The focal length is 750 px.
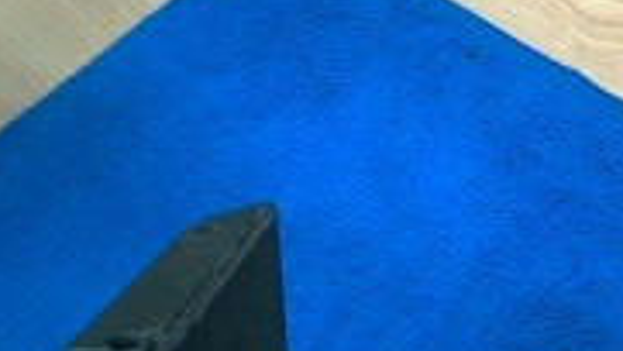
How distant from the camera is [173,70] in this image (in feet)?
0.632

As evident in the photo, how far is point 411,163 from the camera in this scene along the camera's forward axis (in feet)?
0.552

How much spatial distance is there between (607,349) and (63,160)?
128 millimetres

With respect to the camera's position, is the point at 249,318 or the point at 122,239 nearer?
the point at 249,318

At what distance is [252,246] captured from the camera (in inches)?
3.57

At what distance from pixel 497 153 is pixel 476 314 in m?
0.039

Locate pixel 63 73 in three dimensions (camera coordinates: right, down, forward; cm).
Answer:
(-6.3, -2.6, 21.6)

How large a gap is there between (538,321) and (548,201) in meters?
0.028

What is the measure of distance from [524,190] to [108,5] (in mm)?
133

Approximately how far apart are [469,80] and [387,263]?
5.0 cm

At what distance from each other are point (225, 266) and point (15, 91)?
0.150 meters

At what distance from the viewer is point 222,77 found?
0.622ft

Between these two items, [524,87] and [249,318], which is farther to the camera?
[524,87]

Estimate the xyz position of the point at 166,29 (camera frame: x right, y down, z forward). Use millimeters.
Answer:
(-34, -36, 197)

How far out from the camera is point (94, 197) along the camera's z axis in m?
0.181

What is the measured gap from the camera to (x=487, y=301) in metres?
0.146

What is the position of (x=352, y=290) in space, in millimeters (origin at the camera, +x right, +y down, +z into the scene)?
(9, 24, 155)

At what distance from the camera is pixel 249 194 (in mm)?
174

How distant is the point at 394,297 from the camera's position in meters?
0.152

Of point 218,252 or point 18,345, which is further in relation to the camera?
point 18,345

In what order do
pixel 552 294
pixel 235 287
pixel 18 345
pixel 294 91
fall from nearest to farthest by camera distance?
pixel 235 287, pixel 552 294, pixel 18 345, pixel 294 91

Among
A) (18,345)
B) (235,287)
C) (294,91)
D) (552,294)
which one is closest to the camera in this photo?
(235,287)

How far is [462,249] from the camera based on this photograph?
6.06 inches
